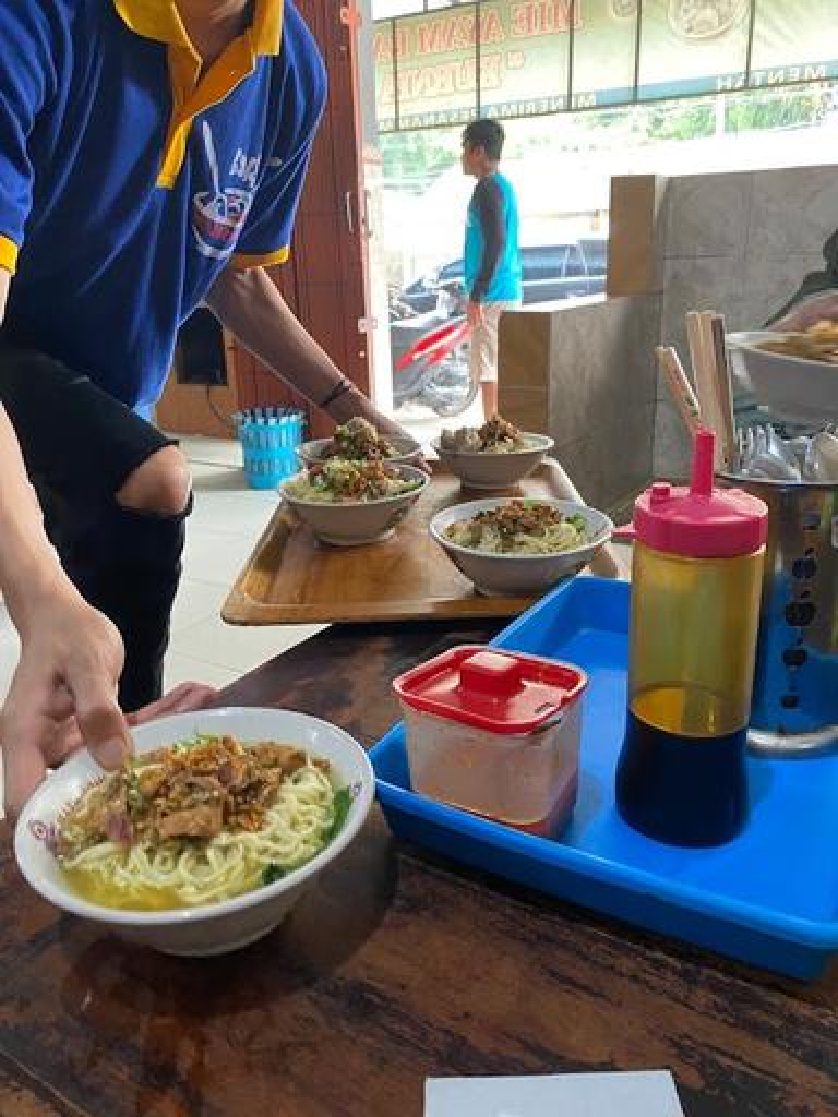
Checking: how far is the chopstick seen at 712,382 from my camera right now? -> 784 millimetres
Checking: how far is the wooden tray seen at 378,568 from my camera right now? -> 1189 millimetres
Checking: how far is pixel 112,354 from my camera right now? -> 1176 millimetres
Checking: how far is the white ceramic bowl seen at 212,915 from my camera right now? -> 616 millimetres
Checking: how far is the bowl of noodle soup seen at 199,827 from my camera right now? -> 667 millimetres
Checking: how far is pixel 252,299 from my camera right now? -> 1431 millimetres
